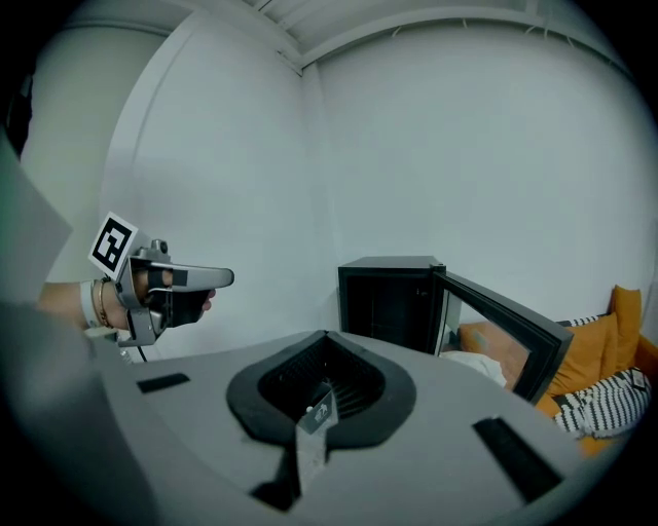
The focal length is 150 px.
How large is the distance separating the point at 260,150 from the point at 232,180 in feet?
0.817

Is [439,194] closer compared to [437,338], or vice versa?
[437,338]

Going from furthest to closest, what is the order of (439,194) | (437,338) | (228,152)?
(439,194), (228,152), (437,338)

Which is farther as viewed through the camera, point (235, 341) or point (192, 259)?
point (235, 341)

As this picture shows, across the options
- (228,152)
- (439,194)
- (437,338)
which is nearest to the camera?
(437,338)

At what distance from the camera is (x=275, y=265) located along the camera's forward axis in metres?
0.757

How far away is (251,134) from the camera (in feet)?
1.965

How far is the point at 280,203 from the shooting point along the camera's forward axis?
0.784 metres

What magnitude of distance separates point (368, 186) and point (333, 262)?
0.497m

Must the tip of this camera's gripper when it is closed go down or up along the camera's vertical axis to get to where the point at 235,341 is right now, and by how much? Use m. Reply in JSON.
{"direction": "down", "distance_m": 0.301}

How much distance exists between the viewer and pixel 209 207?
0.480 meters

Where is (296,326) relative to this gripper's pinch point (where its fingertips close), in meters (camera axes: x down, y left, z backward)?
(0.357, 0.183, -0.762)

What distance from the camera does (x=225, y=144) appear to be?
19.73 inches

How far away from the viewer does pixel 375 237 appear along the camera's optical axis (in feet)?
2.803

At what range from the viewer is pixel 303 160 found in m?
0.940

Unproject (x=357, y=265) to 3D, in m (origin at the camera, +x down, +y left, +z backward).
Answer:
(0.032, -0.115, -0.612)

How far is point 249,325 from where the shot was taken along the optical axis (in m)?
0.613

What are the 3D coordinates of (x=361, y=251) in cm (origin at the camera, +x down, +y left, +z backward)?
(-3.8, -19.6, -90.9)

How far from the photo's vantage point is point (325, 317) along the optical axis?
1.032 metres

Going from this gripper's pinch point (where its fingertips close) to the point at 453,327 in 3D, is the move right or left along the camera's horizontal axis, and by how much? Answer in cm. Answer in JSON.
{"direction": "right", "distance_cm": 34.7}

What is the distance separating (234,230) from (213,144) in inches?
14.83

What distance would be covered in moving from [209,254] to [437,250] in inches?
39.85

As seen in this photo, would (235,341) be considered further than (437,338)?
Yes

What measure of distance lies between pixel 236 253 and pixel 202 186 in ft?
0.965

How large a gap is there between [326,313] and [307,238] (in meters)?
0.522

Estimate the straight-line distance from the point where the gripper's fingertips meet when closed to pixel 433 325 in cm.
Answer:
47.4

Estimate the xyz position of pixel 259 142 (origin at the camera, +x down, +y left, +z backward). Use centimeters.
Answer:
(-59.0, 35.2, -64.7)
